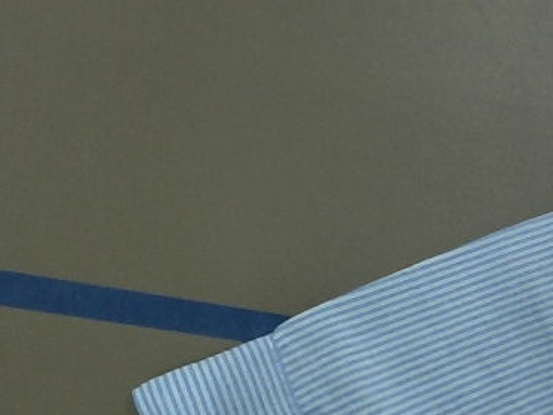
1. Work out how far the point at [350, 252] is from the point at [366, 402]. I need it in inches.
1.8 inches
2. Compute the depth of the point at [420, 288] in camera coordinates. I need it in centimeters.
21.7 centimeters
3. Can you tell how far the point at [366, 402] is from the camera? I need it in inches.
8.0 inches
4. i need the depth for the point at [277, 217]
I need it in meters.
0.213 meters
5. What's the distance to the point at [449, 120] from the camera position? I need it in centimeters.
23.5 centimeters
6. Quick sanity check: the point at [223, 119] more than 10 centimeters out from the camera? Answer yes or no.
Yes
